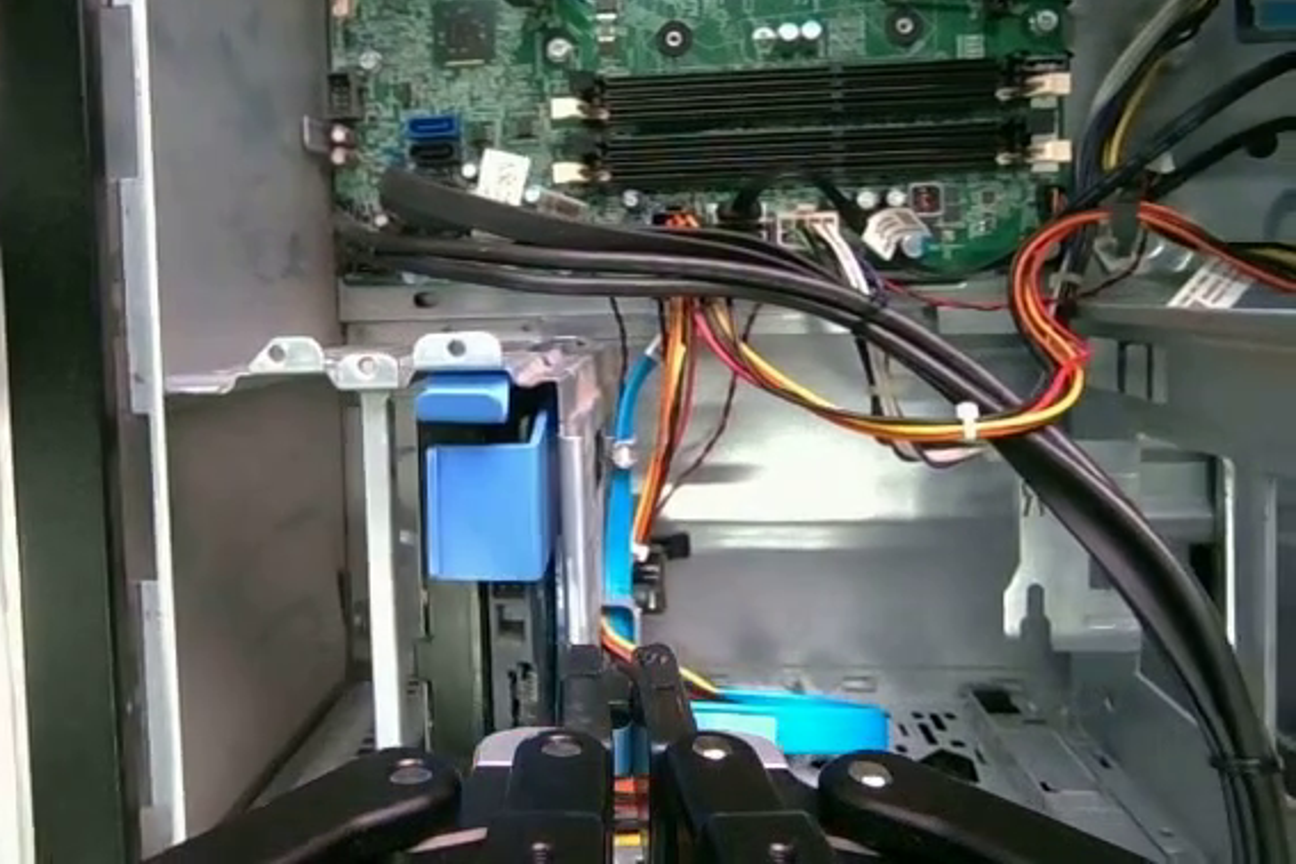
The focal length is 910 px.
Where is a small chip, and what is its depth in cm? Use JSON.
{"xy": [465, 24], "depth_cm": 31.0}
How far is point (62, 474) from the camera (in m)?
0.17
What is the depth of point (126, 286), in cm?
17.0
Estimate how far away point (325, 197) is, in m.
0.32
